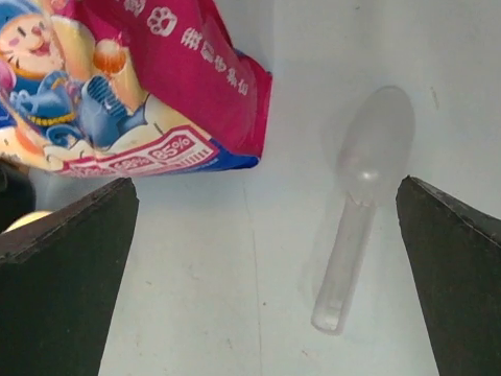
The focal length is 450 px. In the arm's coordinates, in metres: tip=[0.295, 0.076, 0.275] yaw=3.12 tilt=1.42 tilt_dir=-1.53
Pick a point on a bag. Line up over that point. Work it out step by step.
Bag: at (53, 29)
Spot straight below the gripper: (396, 307)
Gap right in the picture ~ -0.181 m
Gap up in the picture ~ 0.164 m
Picture right, in the arm's axes = (cos(yaw), sin(yaw)) = (cos(3.12), sin(3.12)) = (-1.000, 0.022)
Picture up, in the arm's axes = (-sin(yaw), cos(yaw)) = (-0.022, -1.000)
Move = gap right * picture right + gap up * picture up = -0.181 * (-1.000, 0.022) + 0.164 * (-0.022, -1.000) = (0.177, -0.168) m
Goal = tip + move = (0.295, 0.076) + (0.177, -0.168) = (0.472, -0.092) m
Length of the move = sqrt(0.177**2 + (-0.168)**2) = 0.244 m
Lined up already (within 0.02 m)? 0.244 >= 0.02, so no
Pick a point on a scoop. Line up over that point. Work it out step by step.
Scoop: at (373, 157)
Spot straight below the gripper: (396, 307)
Gap right in the picture ~ -0.003 m
Gap up in the picture ~ 0.133 m
Picture right, in the arm's axes = (cos(yaw), sin(yaw)) = (cos(3.12), sin(3.12)) = (-1.000, 0.022)
Picture up, in the arm's axes = (-sin(yaw), cos(yaw)) = (-0.022, -1.000)
Move = gap right * picture right + gap up * picture up = -0.003 * (-1.000, 0.022) + 0.133 * (-0.022, -1.000) = (0.000, -0.133) m
Goal = tip + move = (0.295, 0.076) + (0.000, -0.133) = (0.295, -0.057) m
Length of the move = sqrt(0.000**2 + (-0.133)**2) = 0.133 m
Lined up already (within 0.02 m)? 0.133 >= 0.02, so no
